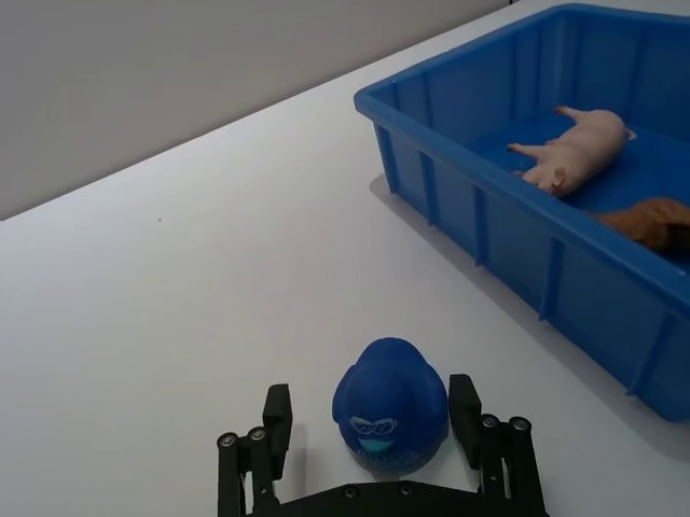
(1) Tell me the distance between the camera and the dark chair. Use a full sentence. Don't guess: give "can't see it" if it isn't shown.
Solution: can't see it
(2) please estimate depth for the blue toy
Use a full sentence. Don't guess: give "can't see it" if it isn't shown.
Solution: The estimated depth of the blue toy from the camera is 0.147 m.
